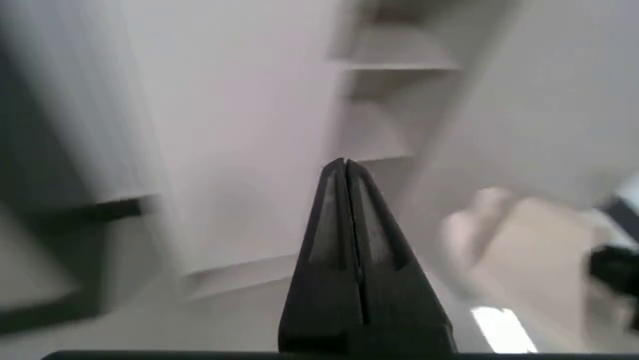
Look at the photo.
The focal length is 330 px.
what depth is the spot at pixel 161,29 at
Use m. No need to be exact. 0.30 m
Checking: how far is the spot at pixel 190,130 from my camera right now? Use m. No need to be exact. 0.39 m
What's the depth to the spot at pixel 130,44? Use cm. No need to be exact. 30 cm
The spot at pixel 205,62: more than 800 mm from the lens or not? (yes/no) no
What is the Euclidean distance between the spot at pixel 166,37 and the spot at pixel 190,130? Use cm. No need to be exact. 11 cm
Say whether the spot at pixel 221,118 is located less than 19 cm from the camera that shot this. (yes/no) no
